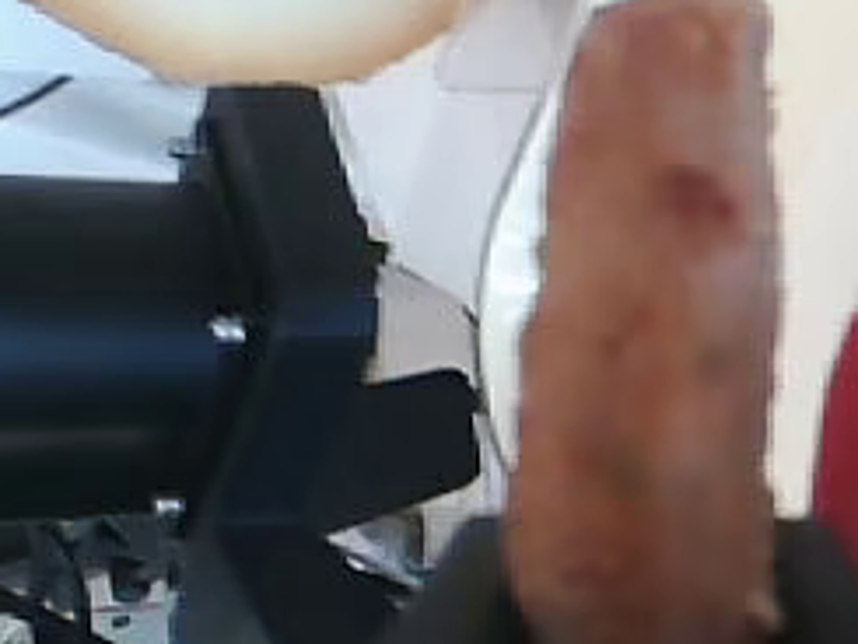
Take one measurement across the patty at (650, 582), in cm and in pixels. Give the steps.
True size ≈ 1.6 cm
Endpoints: (513, 582), (772, 582)
Size in the image = 772 - 513 = 259 px
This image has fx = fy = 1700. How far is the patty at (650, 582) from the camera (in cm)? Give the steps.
Distance = focal length · true size / size in the image = 1700 · 1.6 / 259 = 10.5 cm
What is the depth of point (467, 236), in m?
0.351
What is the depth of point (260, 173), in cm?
45.0
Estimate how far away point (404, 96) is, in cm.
37.6
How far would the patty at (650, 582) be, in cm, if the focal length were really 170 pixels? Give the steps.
Distance = focal length · true size / size in the image = 170 · 1.6 / 259 = 1.1 cm
